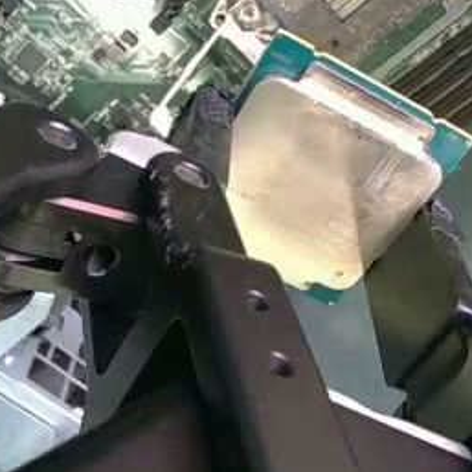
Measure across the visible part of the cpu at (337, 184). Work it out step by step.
Actual size ≈ 4.1 cm
Edge pixels: (232, 125), (406, 223)
Apparent size = √((406 − 232)² + (223 − 125)²) = 200 px
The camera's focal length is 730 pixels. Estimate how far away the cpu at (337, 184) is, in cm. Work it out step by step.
Distance = focal length × actual size / apparent size = 730 × 4.1 / 200 = 15.0 cm
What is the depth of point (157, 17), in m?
0.308
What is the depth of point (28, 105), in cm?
10.7
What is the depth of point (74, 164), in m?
0.101
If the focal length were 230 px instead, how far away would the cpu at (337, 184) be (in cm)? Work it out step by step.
Distance = focal length × actual size / apparent size = 230 × 4.1 / 200 = 4.7 cm
